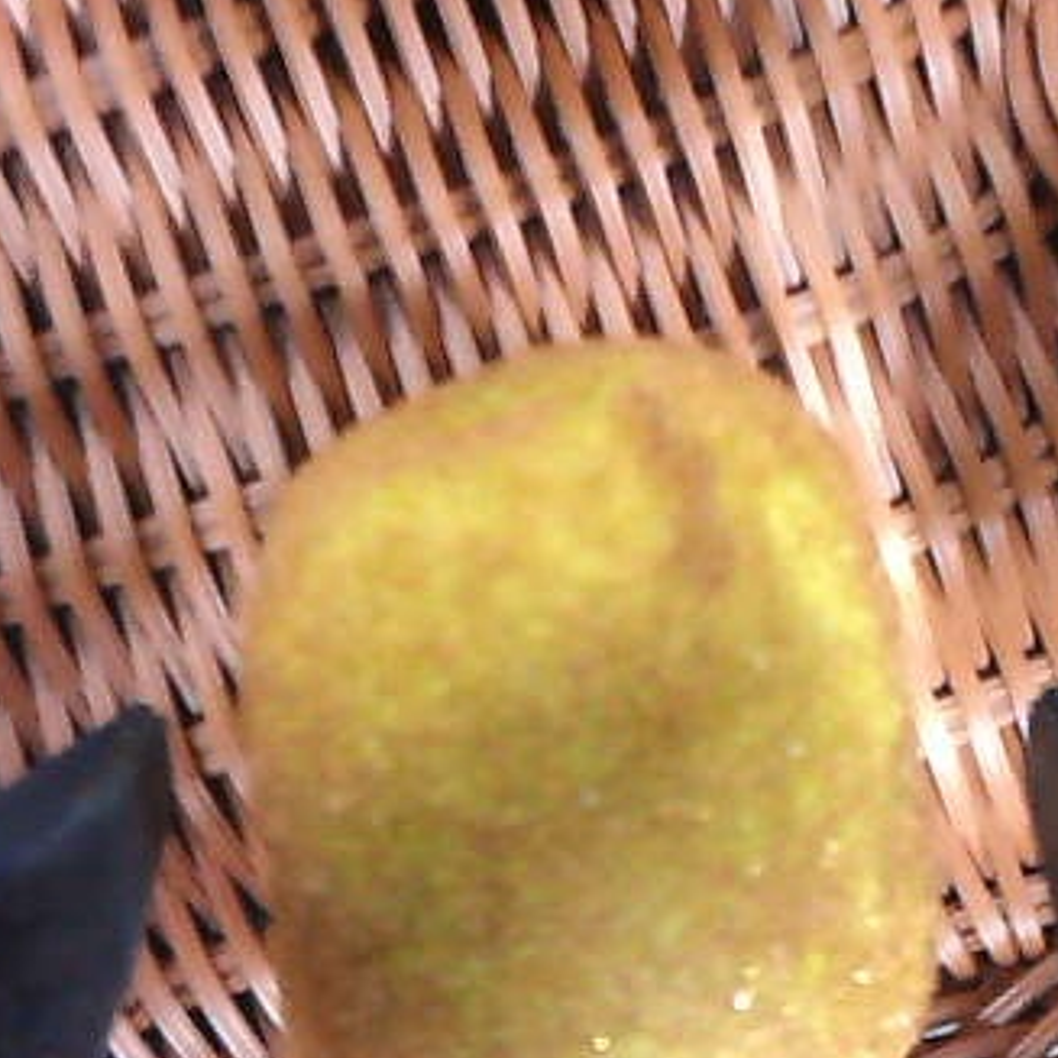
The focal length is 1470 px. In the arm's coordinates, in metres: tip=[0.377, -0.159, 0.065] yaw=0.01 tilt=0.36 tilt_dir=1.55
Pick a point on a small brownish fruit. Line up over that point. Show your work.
Small brownish fruit: pixel (596, 758)
Where the gripper would land: (615, 739)
Offset right in the image ≈ -0.002 m
Offset up in the image ≈ 0.005 m
Image right, in the arm's axes = (cos(yaw), sin(yaw)) = (cos(0.01), sin(0.01)) = (1.000, 0.010)
Image up, in the arm's axes = (-sin(yaw), cos(yaw)) = (-0.010, 1.000)
Move = offset right * image right + offset up * image up = -0.002 * (1.000, 0.010) + 0.005 * (-0.010, 1.000) = (-0.002, 0.005) m
Goal = tip + move = (0.377, -0.159) + (-0.002, 0.005) = (0.375, -0.154) m
Distance to move = sqrt((-0.002)^2 + 0.005^2) = 0.005 m
Lined up before the move (within 0.02 m)? 0.005 < 0.02, so yes
